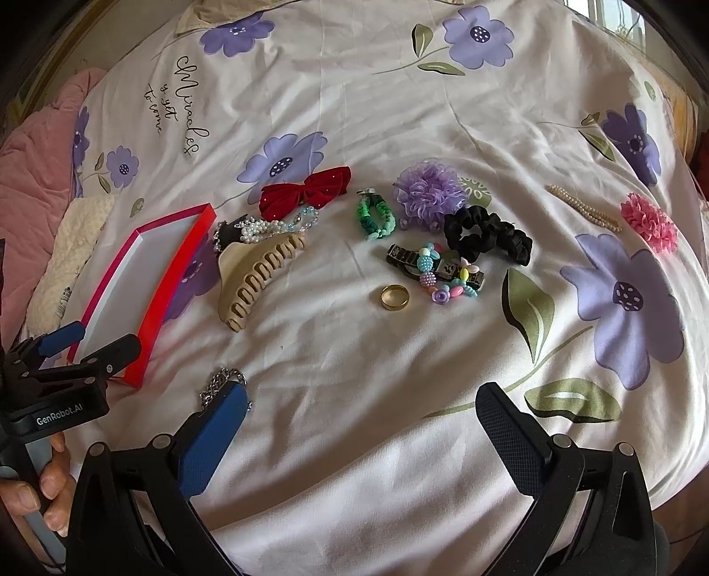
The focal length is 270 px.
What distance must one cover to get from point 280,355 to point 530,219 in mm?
267

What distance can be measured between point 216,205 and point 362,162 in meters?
0.249

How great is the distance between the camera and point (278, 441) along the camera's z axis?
6.04 inches

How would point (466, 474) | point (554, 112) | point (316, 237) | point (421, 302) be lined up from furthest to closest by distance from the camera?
1. point (554, 112)
2. point (316, 237)
3. point (421, 302)
4. point (466, 474)

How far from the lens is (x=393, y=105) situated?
39.3 cm

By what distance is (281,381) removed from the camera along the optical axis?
185 mm

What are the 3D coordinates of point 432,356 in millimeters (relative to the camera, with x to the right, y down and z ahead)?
(46, 35, 170)

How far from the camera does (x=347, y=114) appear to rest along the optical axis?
401 millimetres

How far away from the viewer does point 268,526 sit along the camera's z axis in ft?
0.367

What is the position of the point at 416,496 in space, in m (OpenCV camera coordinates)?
(0.030, 0.106, 0.119)

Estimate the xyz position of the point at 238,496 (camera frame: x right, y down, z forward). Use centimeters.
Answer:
(-8.0, 12.6, 13.1)

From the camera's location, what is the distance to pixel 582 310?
167mm

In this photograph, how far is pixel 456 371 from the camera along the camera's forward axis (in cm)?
15.6

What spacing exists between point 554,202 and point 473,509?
0.295 meters

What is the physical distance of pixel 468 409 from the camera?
0.135 metres

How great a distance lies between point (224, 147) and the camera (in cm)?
42.4

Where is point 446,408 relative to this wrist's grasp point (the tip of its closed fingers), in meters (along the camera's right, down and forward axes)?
(0.046, 0.022, 0.008)

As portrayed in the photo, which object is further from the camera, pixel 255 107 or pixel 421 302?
pixel 255 107

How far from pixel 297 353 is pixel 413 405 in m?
0.095

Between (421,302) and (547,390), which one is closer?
(547,390)

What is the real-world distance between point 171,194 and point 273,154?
0.231 metres

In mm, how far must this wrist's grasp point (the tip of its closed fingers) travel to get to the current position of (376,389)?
41

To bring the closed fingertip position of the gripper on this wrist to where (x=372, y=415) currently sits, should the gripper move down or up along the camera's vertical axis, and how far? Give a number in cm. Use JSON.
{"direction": "down", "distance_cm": 3.1}

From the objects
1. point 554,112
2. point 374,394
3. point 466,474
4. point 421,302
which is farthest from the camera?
point 554,112

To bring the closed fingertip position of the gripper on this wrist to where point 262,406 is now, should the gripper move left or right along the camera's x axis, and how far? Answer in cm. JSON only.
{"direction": "left", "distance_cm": 7.1}

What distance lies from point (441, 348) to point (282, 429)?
0.386 ft

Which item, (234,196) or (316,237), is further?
(234,196)
